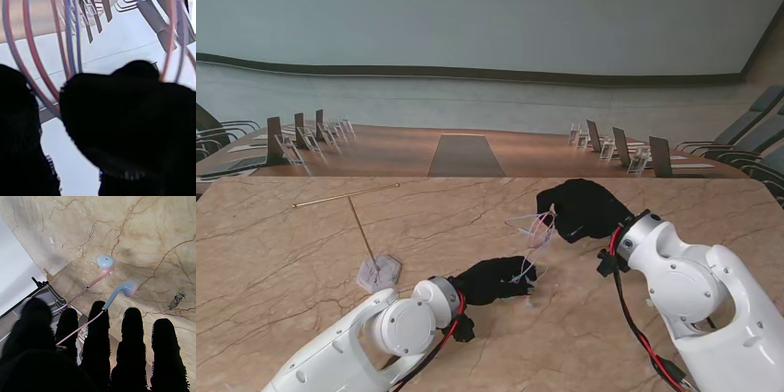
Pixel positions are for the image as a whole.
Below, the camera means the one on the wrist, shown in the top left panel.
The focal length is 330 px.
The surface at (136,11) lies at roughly 44.2 inches from the camera.
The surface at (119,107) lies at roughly 3.0 inches from the camera.
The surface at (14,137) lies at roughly 3.6 inches from the camera.
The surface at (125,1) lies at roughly 42.7 inches from the camera.
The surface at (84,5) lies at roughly 34.5 inches from the camera.
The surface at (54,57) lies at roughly 27.7 inches from the camera.
